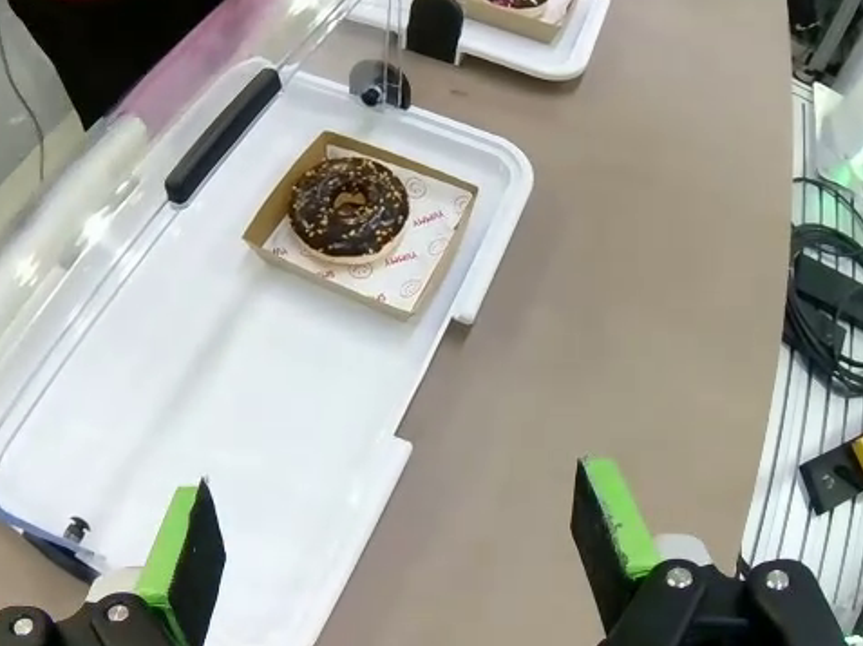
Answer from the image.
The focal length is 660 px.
How wide is the chocolate donut at [348, 203], for grasping purposes? I need it in mm. Leave out the unit.
90
Could you estimate how far the chocolate donut at [348, 203] is from the camera? I need it in mm. Leave out the unit.
504
